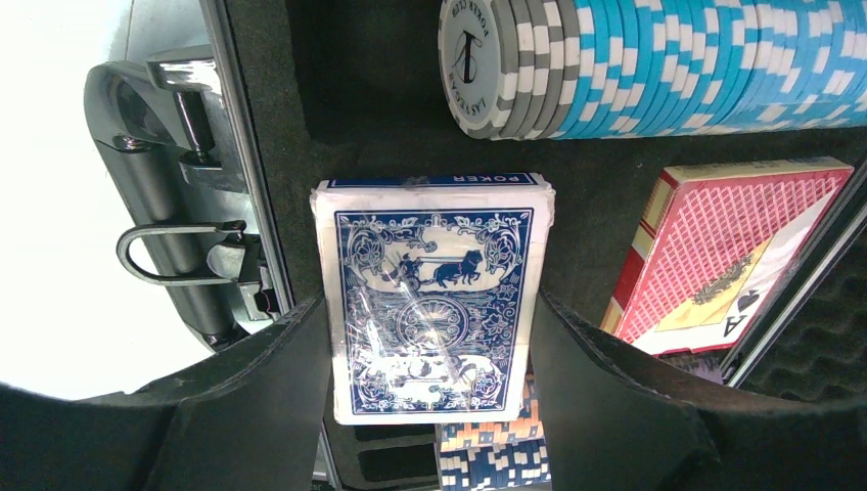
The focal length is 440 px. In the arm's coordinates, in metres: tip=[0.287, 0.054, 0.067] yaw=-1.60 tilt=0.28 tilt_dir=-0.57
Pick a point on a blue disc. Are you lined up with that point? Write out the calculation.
Blue disc: at (585, 69)
Where the gripper would land: (432, 295)
Offset right in the picture: about 0.033 m
Offset up in the picture: about 0.076 m
Picture right, in the arm's axes = (cos(yaw), sin(yaw)) = (cos(-1.60), sin(-1.60)) = (-0.029, -1.000)
Picture up, in the arm's axes = (-sin(yaw), cos(yaw)) = (1.000, -0.029)
Move = offset right * picture right + offset up * picture up = 0.033 * (-0.029, -1.000) + 0.076 * (1.000, -0.029) = (0.075, -0.035) m
New position = tip + move = (0.287, 0.054) + (0.075, -0.035) = (0.362, 0.019) m
Length of the move = sqrt(0.075^2 + (-0.035)^2) = 0.083 m
Lined up (within 0.02 m)? 0.083 >= 0.02, so no
